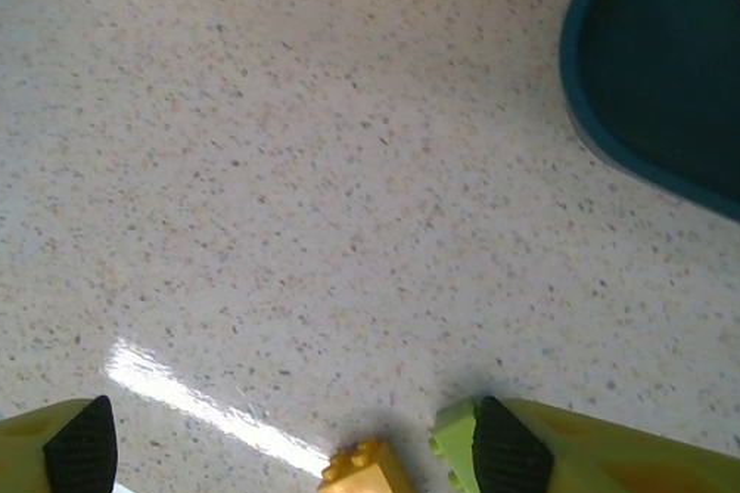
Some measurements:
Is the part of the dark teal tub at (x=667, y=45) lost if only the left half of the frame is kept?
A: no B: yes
B

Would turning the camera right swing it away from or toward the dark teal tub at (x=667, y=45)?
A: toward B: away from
A

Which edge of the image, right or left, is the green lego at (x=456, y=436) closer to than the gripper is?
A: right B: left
A

